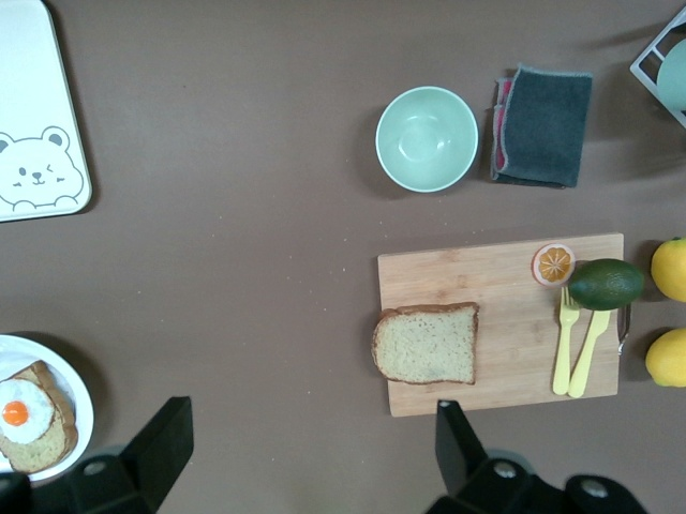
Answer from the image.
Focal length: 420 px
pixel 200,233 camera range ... 22.0 inches
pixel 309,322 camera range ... 23.0 inches
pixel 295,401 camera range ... 24.0 inches
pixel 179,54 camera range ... 20.2 inches
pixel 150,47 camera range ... 20.2 inches
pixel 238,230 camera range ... 22.0 inches
